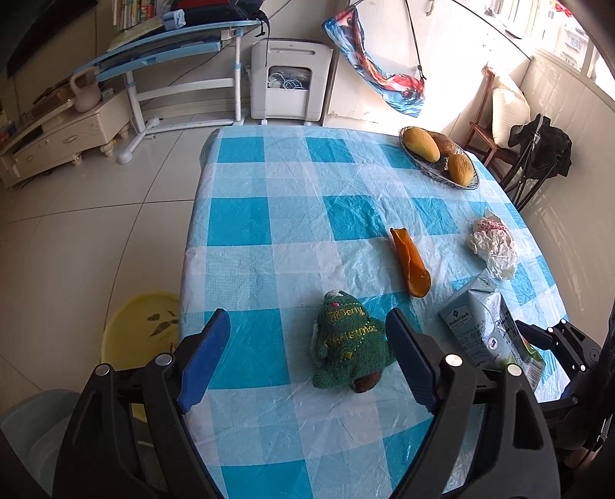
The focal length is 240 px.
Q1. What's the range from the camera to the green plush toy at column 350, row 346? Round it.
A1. ~13 cm.

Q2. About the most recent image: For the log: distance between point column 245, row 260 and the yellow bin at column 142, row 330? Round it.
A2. ~35 cm.

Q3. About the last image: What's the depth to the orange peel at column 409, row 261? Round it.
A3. ~19 cm.

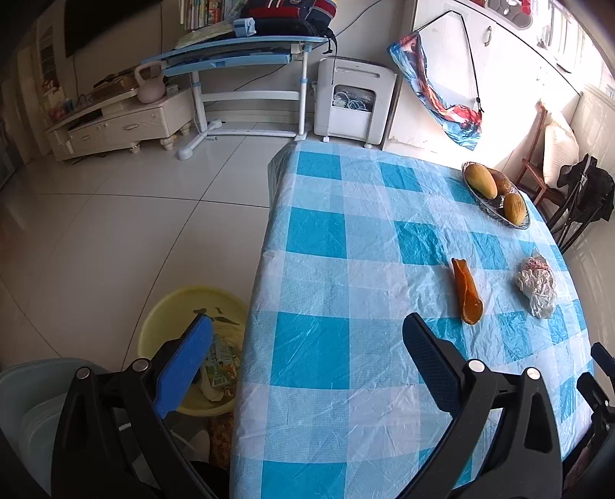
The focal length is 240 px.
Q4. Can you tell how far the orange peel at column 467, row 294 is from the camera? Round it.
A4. ~18 cm.

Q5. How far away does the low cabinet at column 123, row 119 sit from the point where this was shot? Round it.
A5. ~92 cm.

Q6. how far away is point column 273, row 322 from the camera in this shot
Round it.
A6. ~17 cm.

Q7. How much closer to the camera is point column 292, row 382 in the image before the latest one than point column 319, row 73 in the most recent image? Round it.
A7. 72 cm.

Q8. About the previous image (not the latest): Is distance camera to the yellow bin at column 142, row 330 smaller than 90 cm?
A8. Yep.

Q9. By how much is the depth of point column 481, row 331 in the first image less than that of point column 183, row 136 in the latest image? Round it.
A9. 108 cm.

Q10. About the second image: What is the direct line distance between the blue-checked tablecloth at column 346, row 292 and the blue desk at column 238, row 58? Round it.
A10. ~92 cm.

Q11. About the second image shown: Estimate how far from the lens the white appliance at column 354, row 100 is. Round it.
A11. ~97 cm.

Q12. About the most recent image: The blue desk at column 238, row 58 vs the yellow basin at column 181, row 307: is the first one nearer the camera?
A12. Nope.

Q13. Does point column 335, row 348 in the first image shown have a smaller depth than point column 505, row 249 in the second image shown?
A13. Yep.

